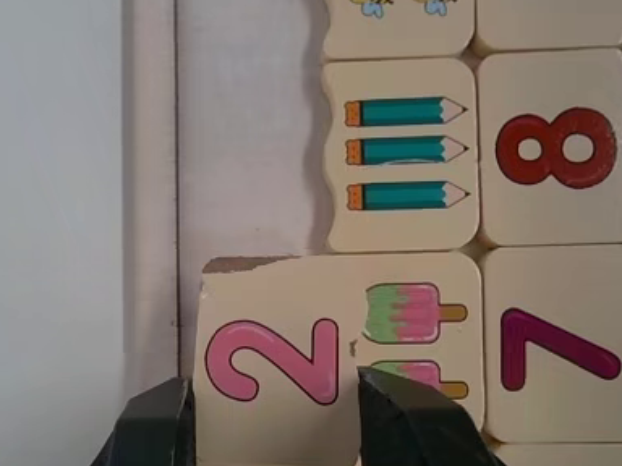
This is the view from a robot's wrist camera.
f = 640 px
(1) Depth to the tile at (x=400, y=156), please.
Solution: 4.7 inches
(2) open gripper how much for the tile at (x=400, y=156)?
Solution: 1.1 inches
